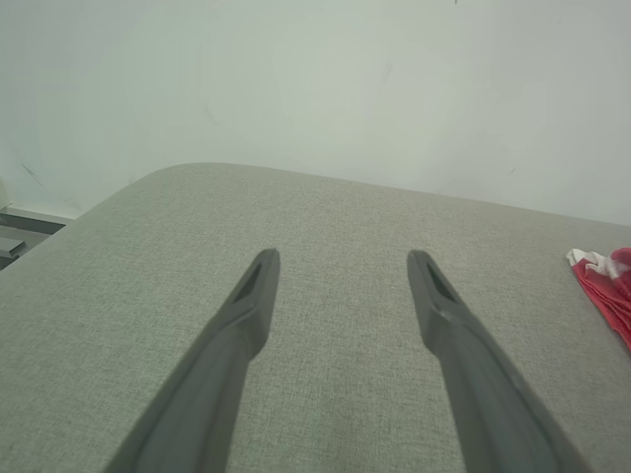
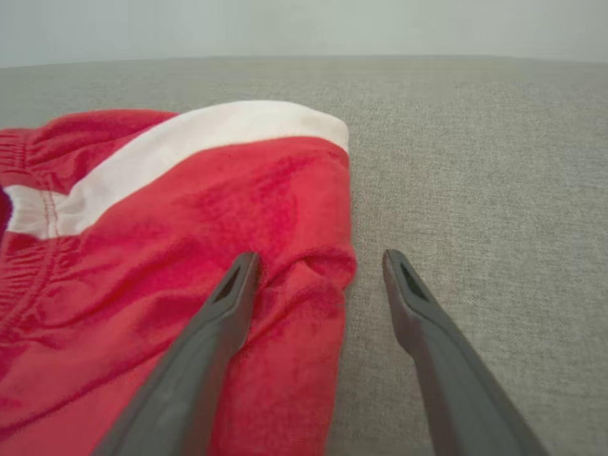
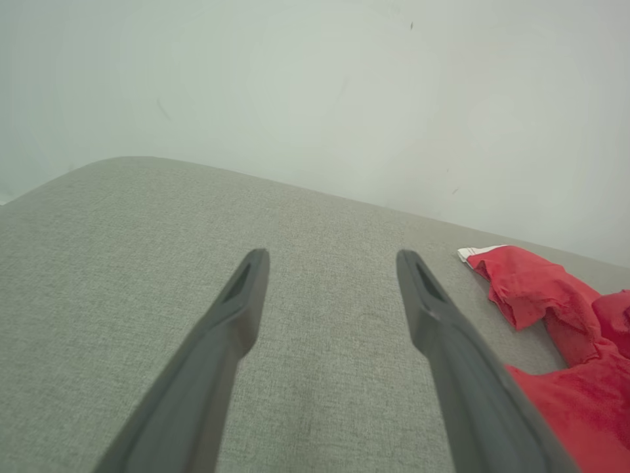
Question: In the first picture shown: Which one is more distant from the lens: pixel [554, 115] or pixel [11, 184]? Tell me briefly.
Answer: Looks like pixel [11, 184].

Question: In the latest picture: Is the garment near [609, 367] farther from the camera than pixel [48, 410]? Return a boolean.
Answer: true

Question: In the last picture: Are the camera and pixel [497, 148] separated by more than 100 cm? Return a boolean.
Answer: false

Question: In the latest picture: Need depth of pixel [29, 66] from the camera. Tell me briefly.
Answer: Roughly 55 cm from the viewpoint.

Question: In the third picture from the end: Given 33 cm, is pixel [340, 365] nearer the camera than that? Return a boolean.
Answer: true

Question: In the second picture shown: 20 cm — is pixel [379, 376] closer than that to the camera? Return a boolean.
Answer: true

